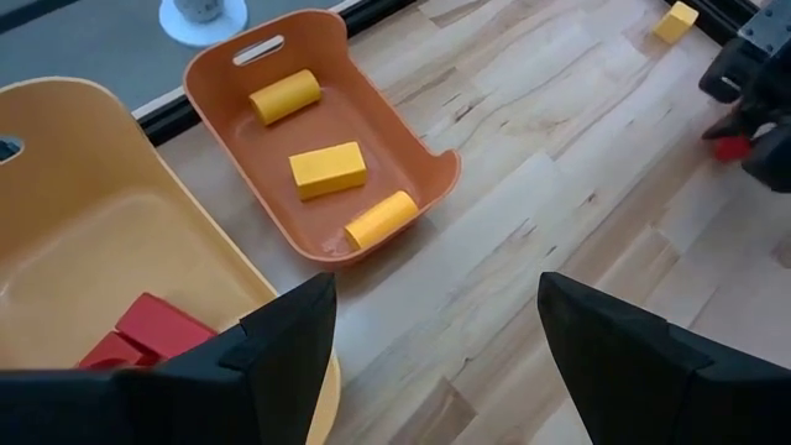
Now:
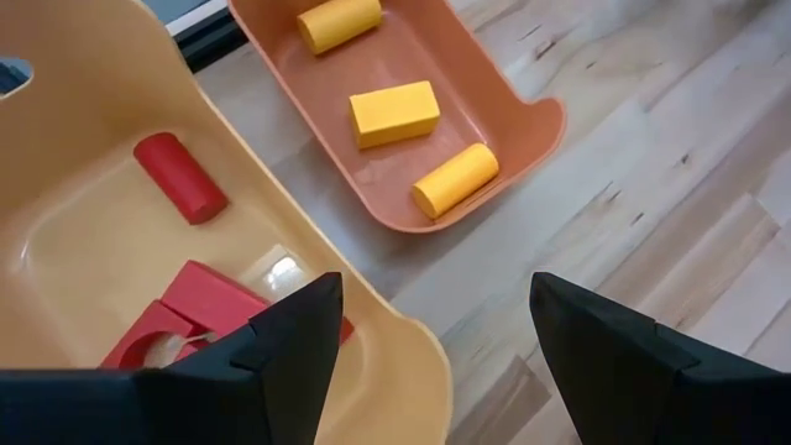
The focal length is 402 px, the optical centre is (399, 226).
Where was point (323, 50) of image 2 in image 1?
[271, 121]
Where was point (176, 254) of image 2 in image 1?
[132, 290]
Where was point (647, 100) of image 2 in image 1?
[554, 150]
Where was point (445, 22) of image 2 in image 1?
[369, 95]
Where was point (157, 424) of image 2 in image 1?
on the gripper
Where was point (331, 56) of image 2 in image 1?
[279, 126]
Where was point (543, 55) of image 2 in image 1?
[462, 117]
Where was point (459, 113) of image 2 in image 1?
[389, 167]
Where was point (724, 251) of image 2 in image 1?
[633, 277]
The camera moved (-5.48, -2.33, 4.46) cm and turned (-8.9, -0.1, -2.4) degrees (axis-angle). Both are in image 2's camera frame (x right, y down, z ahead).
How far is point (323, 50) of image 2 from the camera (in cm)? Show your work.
Match in image 1: (271, 121)
Lens distortion: small
Without the rotation = (271, 121) rotated by (8.9, 0.1, 2.4) degrees = (271, 45)
Disparity in x = 271 - 323 = -52 px
Pixels from centre = 271 - 399 = -128 px
Depth = (focal length * move right - pixels from centre * move ahead) / disparity = (402 * (-5.48) - (-128) * 4.46) / (-52) = (-2202.96 - (-570.88)) / (-52) = -1632.08 / (-52) = 31.4 cm
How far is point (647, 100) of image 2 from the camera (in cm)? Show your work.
Match in image 1: (554, 150)
Lens distortion: small
Without the rotation = (554, 150) rotated by (8.9, 0.1, 2.4) degrees = (566, 90)
Disparity in x = 566 - 647 = -81 px
Pixels from centre = 566 - 399 = 167 px
Depth = (focal length * move right - pixels from centre * move ahead) / disparity = (402 * (-5.48) - 167 * 4.46) / (-81) = (-2202.96 - 744.82) / (-81) = -2947.78 / (-81) = 36.4 cm
